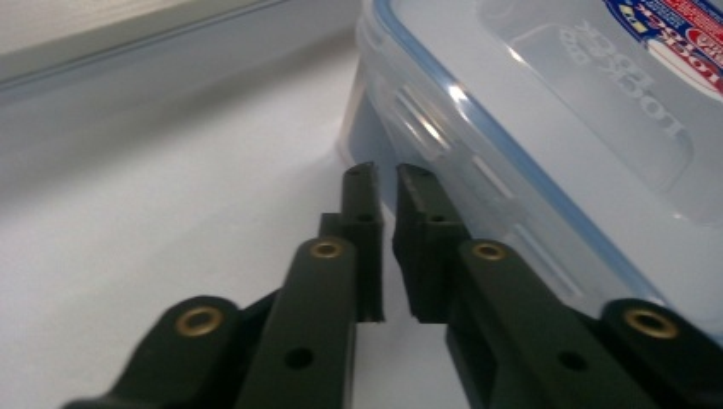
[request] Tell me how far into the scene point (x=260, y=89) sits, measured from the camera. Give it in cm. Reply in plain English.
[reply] The camera is 15.7 centimetres from point (x=260, y=89).
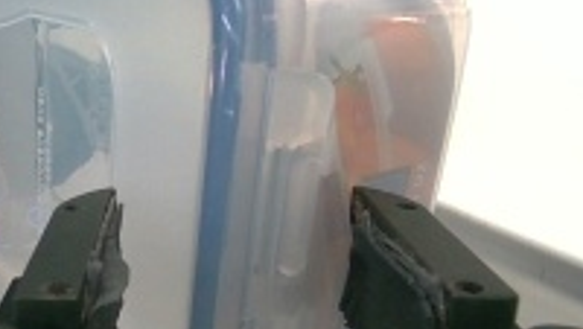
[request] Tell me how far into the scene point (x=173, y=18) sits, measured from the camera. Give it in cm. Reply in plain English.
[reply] The camera is 9.0 centimetres from point (x=173, y=18).
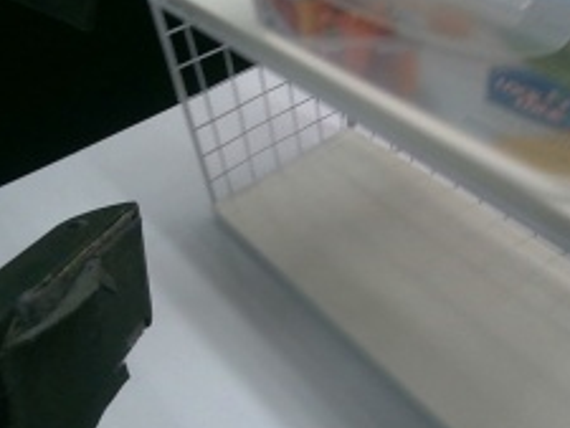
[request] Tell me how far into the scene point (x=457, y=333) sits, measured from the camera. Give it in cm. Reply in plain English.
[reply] The camera is 34.6 centimetres from point (x=457, y=333).
